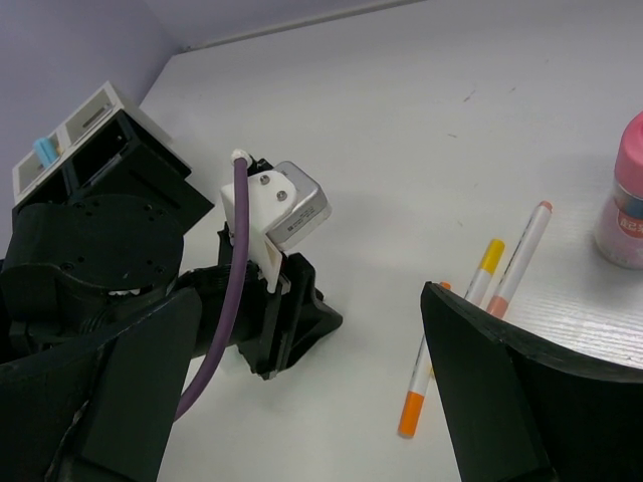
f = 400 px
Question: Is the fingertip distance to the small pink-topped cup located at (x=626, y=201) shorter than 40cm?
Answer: Yes.

